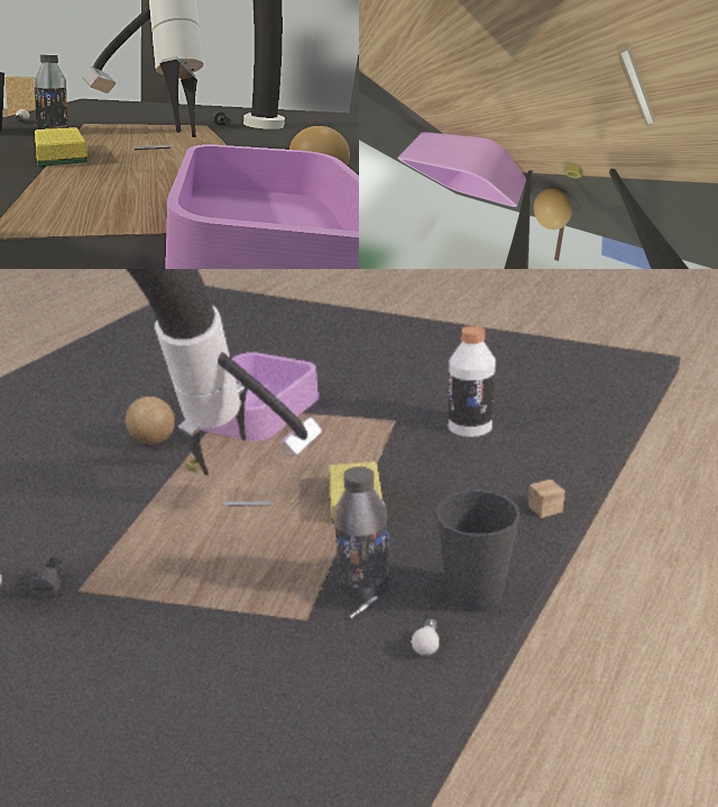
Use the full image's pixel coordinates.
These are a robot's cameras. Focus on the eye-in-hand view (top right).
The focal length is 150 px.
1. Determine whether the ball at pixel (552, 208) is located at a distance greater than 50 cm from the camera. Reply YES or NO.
NO.
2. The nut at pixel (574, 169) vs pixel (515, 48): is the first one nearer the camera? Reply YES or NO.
NO.
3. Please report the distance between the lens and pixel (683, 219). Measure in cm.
~23.1 cm.
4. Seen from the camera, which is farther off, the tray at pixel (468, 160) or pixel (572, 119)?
The tray at pixel (468, 160).
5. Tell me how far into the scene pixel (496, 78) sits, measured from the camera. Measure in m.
~0.120 m.
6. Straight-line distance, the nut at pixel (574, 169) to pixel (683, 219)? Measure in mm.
~205 mm.
